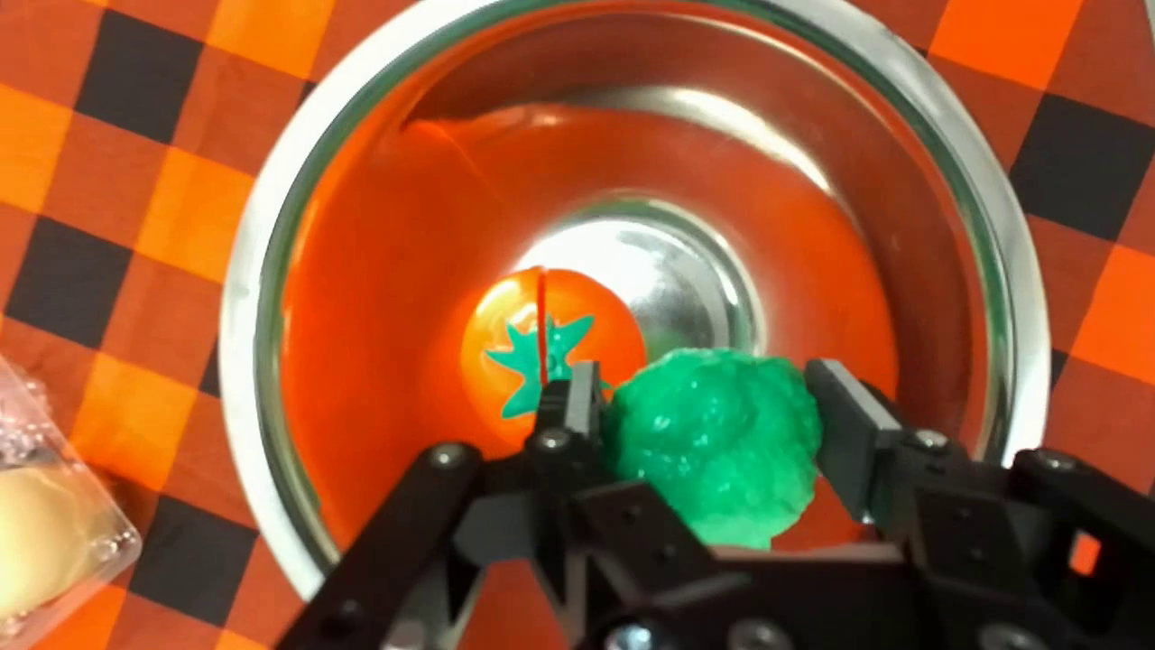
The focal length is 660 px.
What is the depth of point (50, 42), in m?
0.248
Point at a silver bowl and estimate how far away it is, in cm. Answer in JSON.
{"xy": [1023, 362], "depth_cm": 15.2}
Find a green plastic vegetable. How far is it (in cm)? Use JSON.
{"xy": [717, 450], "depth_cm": 13.4}
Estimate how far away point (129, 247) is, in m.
0.248
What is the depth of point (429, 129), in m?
0.188
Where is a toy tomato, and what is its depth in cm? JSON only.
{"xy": [564, 338], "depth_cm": 21.0}
